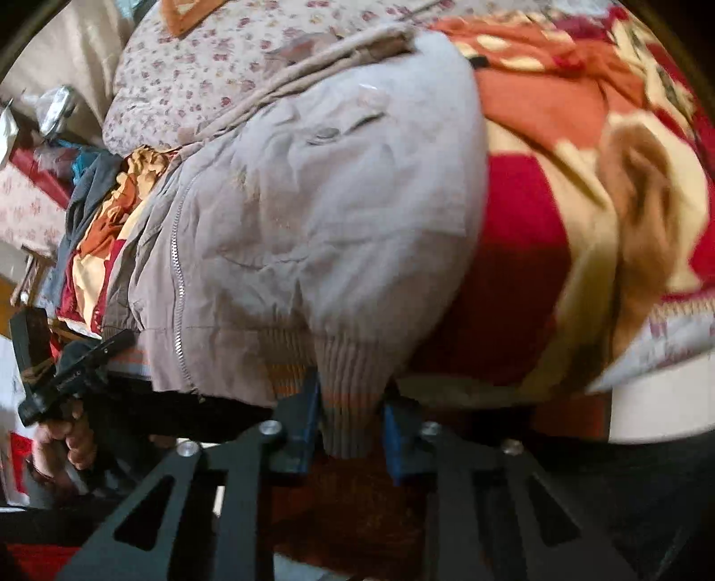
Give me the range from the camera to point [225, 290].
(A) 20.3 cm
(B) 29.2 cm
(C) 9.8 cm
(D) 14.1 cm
D
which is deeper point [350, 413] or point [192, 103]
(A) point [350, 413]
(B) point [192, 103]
B
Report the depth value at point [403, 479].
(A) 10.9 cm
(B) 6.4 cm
B
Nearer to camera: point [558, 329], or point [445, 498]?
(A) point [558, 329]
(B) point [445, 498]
B
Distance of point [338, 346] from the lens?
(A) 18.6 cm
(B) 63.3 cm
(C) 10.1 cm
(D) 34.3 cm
C
